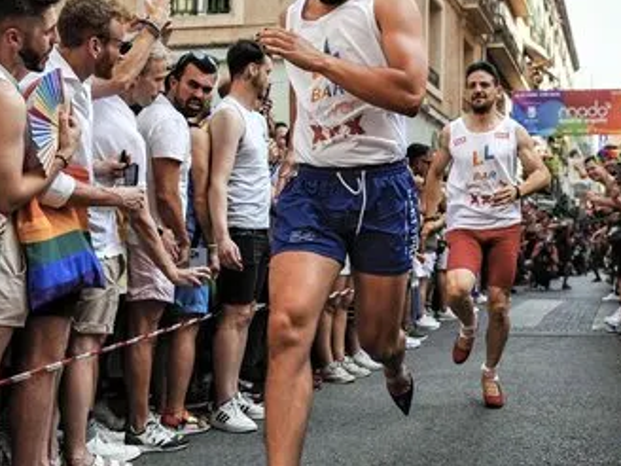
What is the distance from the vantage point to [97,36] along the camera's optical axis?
4.23 meters

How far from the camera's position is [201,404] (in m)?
5.65

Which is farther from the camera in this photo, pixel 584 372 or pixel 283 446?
pixel 584 372

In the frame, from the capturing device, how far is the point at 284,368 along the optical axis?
282cm

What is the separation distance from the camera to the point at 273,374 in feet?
9.28

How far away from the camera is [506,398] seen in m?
5.81

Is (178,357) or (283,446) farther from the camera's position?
(178,357)

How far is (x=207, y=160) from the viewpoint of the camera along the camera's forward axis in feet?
17.6

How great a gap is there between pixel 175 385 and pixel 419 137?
17.0 meters

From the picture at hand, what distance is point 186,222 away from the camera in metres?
5.17

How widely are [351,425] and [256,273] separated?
111cm

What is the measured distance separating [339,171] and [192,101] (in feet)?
8.93

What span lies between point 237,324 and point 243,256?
0.41m

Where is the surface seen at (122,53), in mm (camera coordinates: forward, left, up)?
(4672, 960, 917)

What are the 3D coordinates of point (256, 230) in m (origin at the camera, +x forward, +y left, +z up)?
(5.59, 0.33, 0.02)

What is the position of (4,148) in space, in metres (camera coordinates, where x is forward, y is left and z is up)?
(3.20, 1.06, 0.29)

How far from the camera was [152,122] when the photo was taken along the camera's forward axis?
4938mm

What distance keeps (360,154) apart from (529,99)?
21.2 meters

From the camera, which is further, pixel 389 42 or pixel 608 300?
pixel 608 300

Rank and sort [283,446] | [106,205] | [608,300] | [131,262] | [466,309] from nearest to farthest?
[283,446]
[106,205]
[131,262]
[466,309]
[608,300]

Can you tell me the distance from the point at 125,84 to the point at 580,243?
95.8 ft

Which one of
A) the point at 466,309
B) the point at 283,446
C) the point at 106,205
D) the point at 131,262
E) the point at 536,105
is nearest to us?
the point at 283,446

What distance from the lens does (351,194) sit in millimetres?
3105
